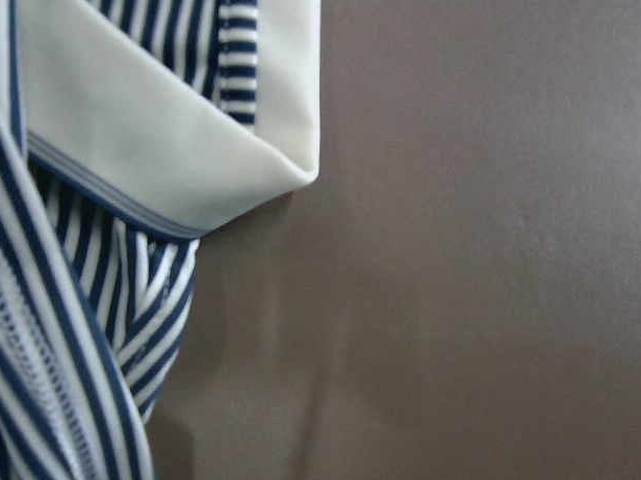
The point at x=20, y=443 is how far from the camera? No need to be exact.
11 centimetres
In terms of distance to the camera, which is greater: the point at x=537, y=317 or the point at x=51, y=442?
the point at x=537, y=317
Quick sanity check: the point at x=619, y=205 more than 12 centimetres out from the camera? Answer yes or no.
yes
Depth of the point at x=102, y=353 from the viewer? No need to be exact.
12 centimetres
